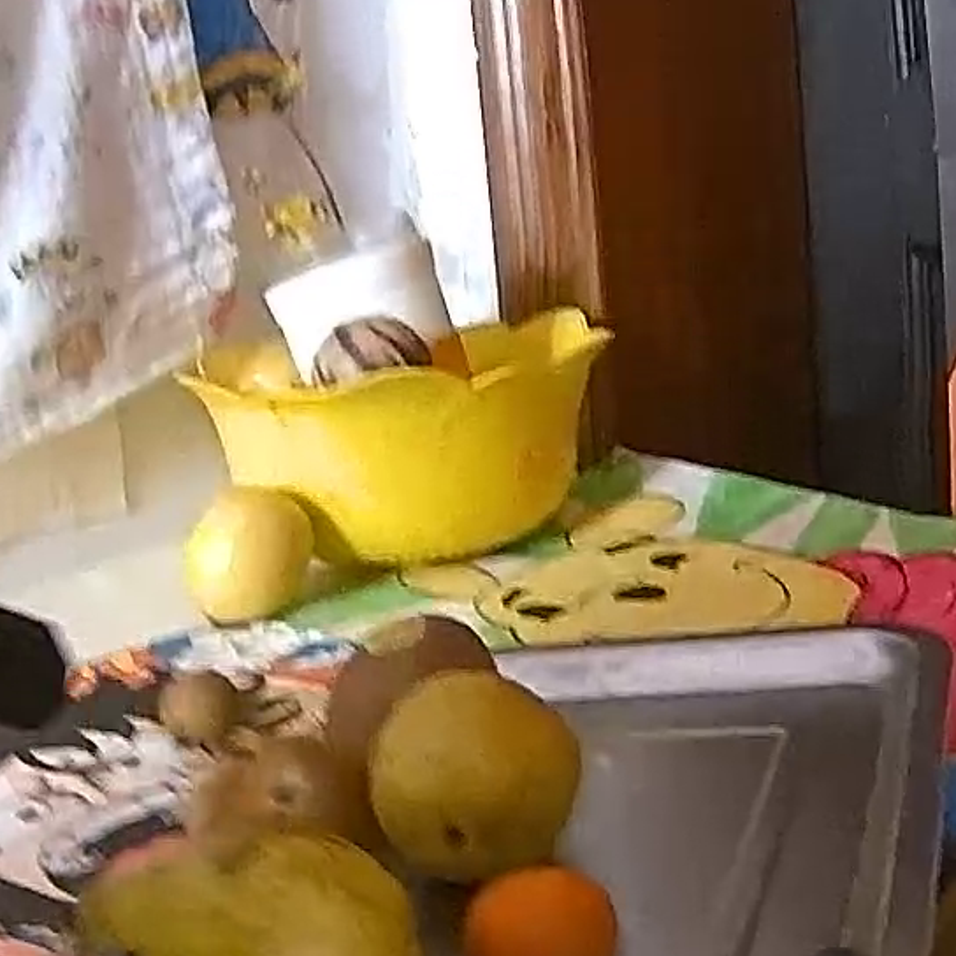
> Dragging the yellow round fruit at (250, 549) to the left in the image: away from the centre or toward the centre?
Away from the centre.
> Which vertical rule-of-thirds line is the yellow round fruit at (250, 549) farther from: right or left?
Right.
